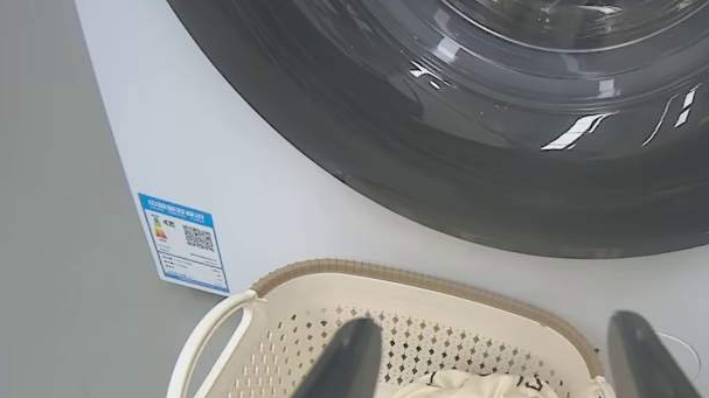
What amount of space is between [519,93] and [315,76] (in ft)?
0.410

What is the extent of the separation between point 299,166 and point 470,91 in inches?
5.80

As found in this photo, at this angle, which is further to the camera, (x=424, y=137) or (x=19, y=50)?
(x=19, y=50)

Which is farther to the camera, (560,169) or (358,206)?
(358,206)

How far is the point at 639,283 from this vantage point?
1.363 ft

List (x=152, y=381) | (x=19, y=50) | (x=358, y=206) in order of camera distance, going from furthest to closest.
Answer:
(x=19, y=50) → (x=152, y=381) → (x=358, y=206)

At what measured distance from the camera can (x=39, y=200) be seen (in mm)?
736

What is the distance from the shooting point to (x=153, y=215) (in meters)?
0.563

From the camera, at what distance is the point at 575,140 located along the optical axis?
13.21 inches

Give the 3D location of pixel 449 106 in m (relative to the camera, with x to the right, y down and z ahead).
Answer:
(0.058, -0.057, 0.359)

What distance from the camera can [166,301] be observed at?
0.632 metres

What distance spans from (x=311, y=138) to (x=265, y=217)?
0.144 m

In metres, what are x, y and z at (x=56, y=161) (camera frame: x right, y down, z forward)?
(-0.340, -0.042, 0.786)

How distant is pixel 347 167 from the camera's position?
391mm

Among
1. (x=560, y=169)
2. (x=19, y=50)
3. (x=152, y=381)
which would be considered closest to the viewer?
(x=560, y=169)

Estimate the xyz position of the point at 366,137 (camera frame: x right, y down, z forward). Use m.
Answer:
(0.008, -0.038, 0.373)

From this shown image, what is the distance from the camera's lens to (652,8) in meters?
0.320

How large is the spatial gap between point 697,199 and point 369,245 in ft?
0.873

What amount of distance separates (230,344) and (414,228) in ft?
0.518

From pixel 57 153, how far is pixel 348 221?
0.470 m

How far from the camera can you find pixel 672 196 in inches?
12.26

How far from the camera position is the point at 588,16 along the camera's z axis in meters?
0.345

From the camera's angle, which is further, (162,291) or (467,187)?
(162,291)
